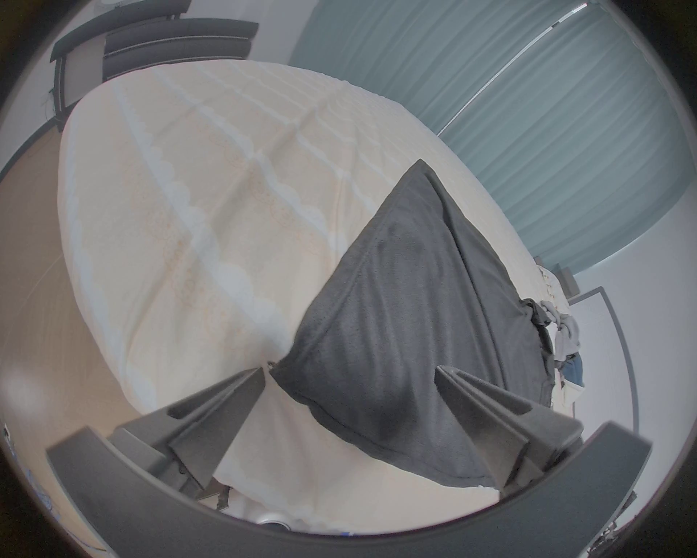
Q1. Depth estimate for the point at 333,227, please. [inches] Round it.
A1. 6in

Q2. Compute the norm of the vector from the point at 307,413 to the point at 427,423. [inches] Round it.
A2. 3in

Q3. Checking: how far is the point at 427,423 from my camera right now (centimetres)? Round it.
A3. 10cm

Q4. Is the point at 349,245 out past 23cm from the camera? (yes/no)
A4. no

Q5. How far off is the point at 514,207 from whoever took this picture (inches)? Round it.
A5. 43in

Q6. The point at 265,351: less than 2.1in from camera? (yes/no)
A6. no

